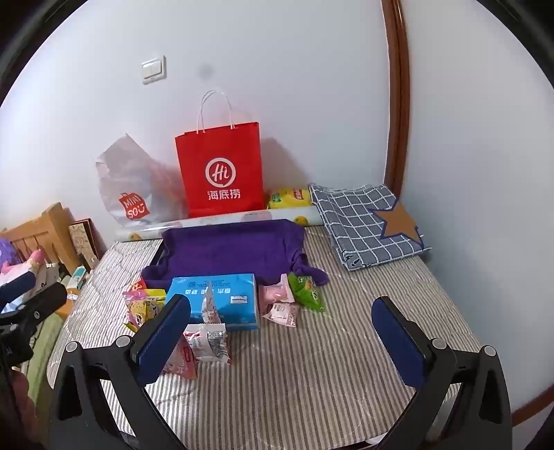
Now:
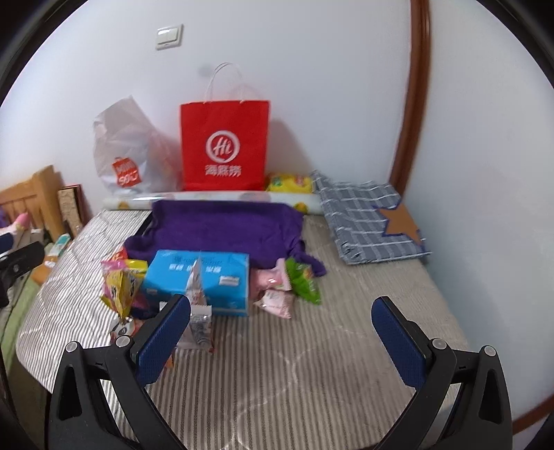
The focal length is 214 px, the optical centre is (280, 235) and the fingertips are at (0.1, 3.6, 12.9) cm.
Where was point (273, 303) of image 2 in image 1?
[280, 314]
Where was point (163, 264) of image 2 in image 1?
[179, 290]
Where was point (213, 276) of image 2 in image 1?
[224, 297]
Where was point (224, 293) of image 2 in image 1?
[235, 311]
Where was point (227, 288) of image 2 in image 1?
[238, 306]
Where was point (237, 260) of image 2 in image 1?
[244, 280]
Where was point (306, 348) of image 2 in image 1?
[313, 352]
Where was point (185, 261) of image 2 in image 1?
[198, 285]
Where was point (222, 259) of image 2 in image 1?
[231, 280]
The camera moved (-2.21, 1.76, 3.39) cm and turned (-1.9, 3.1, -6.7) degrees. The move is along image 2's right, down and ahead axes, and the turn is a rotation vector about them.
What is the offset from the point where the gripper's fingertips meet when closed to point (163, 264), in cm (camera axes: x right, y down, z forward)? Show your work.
Match in image 1: (179, 290)
Lens distortion: too large to triangulate
Depth by eye: about 28.3 cm
Right of the camera: about -17.6 cm
Down from the camera: about 4.3 cm
From the fingertips = (right, down, depth) - fingertips = (-17.6, 4.3, 28.3) - (0.1, 3.6, 12.9) = (-17.7, 0.7, 15.4) cm
Would closing now pinch that exact spot? no
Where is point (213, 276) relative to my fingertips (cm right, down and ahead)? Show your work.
Match in image 1: (224, 297)
Lens distortion: small
With the camera's turn undone = (224, 297) rotated by (1.9, -3.1, 6.7) degrees = (205, 283)
Parallax in x = 205 - 213 = -8 px, too small to triangulate
Depth by eye: about 27.9 cm
Right of the camera: about -9.3 cm
Down from the camera: about 5.6 cm
From the fingertips = (right, down, depth) - fingertips = (-9.3, 5.6, 27.9) - (0.1, 3.6, 12.9) = (-9.4, 2.0, 15.0) cm
Would closing now pinch that exact spot? no
